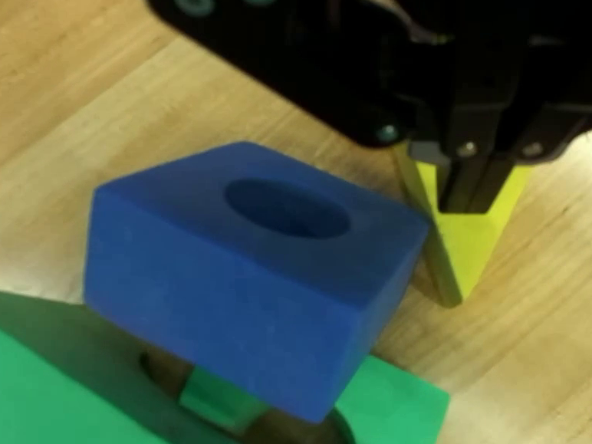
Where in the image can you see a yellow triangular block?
(468, 254)

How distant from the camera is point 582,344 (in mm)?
236

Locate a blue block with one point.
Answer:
[222,289]

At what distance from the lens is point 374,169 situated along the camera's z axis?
258 millimetres

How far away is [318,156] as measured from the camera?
0.858 ft

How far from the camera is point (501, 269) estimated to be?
9.55 inches

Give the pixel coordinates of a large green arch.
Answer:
(8, 396)

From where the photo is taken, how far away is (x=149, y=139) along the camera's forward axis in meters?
0.271

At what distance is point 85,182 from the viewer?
10.77 inches
